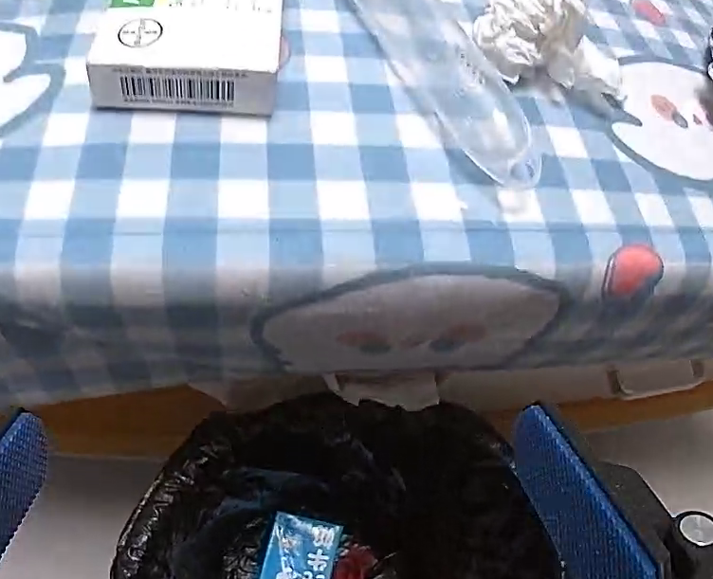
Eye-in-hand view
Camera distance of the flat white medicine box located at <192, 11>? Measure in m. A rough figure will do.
About 0.17 m from the camera.
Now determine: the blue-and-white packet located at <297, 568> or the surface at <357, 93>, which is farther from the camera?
The blue-and-white packet located at <297, 568> is the farther one.
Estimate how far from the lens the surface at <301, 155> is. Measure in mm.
Roughly 181 mm from the viewpoint.
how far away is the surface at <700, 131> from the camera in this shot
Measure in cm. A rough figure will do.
Roughly 23 cm.
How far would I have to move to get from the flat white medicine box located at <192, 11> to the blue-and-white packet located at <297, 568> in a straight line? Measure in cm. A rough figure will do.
Around 48 cm, point to point.
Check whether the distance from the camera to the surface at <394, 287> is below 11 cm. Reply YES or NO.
NO
